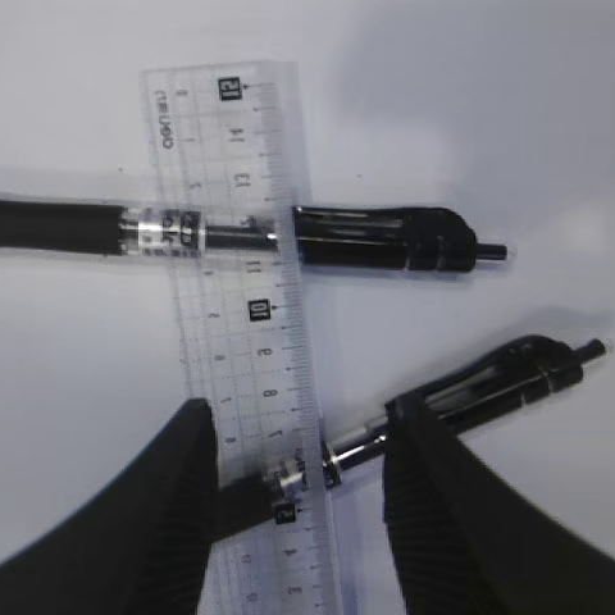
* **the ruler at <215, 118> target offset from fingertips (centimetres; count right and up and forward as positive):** (-1.8, +4.8, +5.1)
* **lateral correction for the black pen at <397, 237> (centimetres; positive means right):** +2.5
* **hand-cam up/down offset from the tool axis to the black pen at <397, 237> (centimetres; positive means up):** +2.1
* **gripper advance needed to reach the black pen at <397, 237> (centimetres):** 4.2
